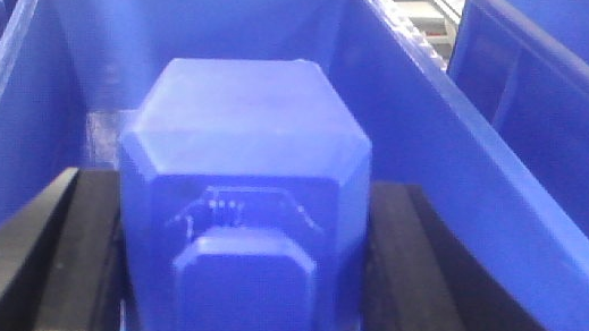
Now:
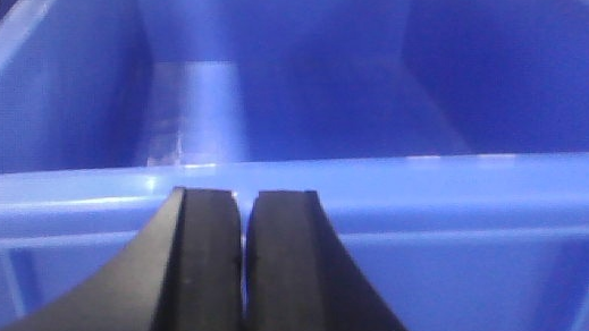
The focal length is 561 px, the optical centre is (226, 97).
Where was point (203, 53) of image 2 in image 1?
[137, 100]
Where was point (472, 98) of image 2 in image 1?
[378, 170]
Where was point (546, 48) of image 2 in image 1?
[437, 157]
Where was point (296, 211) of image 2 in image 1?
on the gripper
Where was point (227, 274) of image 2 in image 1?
on the gripper
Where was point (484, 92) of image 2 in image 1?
[388, 170]
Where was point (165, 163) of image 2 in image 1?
hidden
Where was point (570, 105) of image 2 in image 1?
[452, 216]
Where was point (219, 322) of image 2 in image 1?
on the gripper
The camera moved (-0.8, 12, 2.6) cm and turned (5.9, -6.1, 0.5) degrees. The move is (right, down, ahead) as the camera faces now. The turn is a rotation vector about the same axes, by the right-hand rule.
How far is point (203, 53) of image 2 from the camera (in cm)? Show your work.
In image 1: (137, 100)
Lens distortion: small
Without the rotation = (137, 100) rotated by (-5.9, 6.1, -0.5) degrees = (197, 158)
Shift in y = 158 − 53 = 105 px
Pixels from centre = 158 − 97 = 61 px
Depth = (focal length × move down − pixels from centre × move ahead) ÷ shift = (561 × 12 − 61 × 2.6) ÷ 105 = (6732 − 158.6) ÷ 105 = 6573.4 ÷ 105 = 62.6 cm
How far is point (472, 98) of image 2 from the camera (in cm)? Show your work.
In image 1: (378, 170)
Lens distortion: small
Without the rotation = (378, 170) rotated by (-5.9, 6.1, -0.5) degrees = (449, 232)
Shift in y = 232 − 98 = 134 px
Pixels from centre = 232 − 97 = 135 px
Depth = (focal length × move down − pixels from centre × move ahead) ÷ shift = (561 × 12 − 135 × 2.6) ÷ 134 = (6732 − 351) ÷ 134 = 6381 ÷ 134 = 47.6 cm
